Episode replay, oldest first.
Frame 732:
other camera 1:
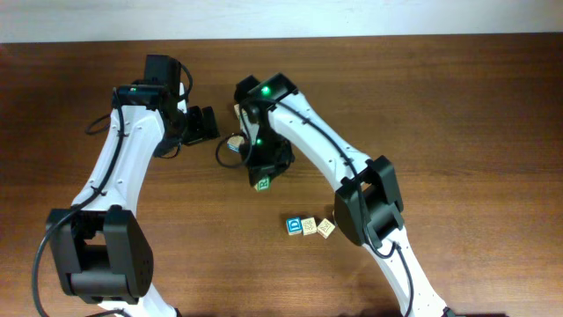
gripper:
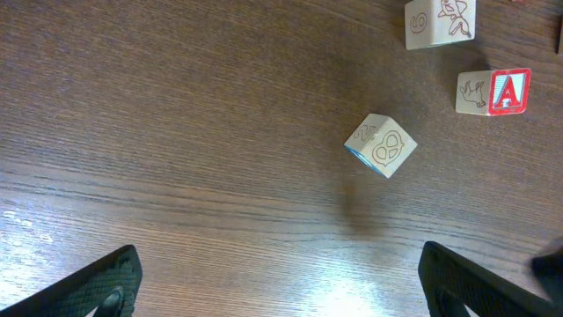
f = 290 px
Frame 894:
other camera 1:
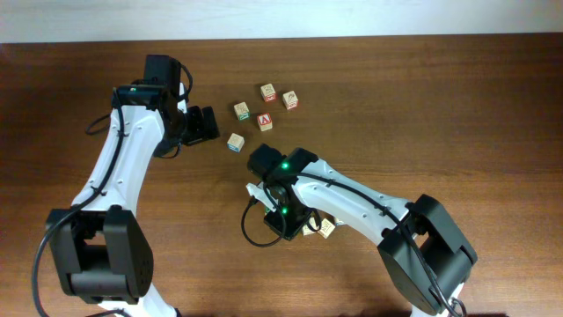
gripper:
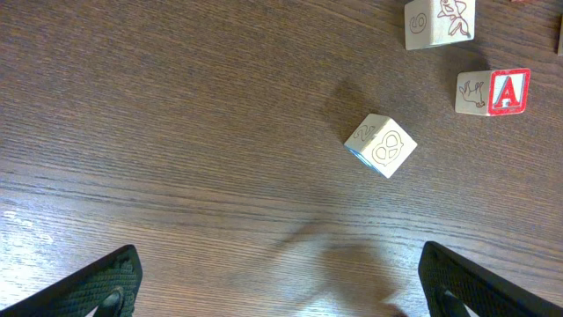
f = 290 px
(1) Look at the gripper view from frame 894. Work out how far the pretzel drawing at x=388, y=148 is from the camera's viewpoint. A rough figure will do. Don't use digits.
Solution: one hundred eighty-eight millimetres
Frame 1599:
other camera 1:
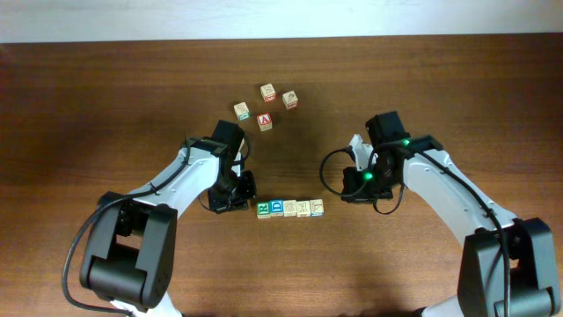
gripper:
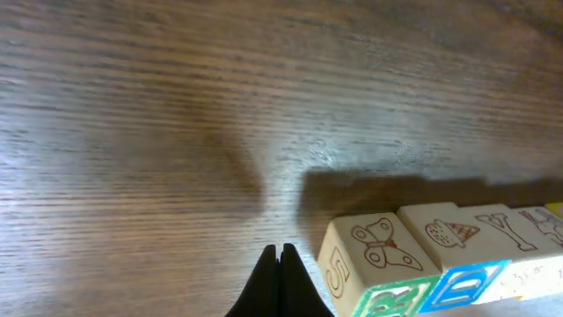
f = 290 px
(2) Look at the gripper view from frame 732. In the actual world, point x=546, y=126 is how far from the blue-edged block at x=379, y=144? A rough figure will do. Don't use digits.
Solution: one hundred sixty-nine millimetres
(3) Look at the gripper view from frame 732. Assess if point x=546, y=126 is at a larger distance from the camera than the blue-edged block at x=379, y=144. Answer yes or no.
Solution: yes
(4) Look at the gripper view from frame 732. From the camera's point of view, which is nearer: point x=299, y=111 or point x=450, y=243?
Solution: point x=299, y=111
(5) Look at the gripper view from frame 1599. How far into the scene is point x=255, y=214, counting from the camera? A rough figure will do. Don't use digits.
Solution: one hundred three millimetres
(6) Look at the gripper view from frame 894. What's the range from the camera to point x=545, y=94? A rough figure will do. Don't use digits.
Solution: two hundred thirty-two millimetres
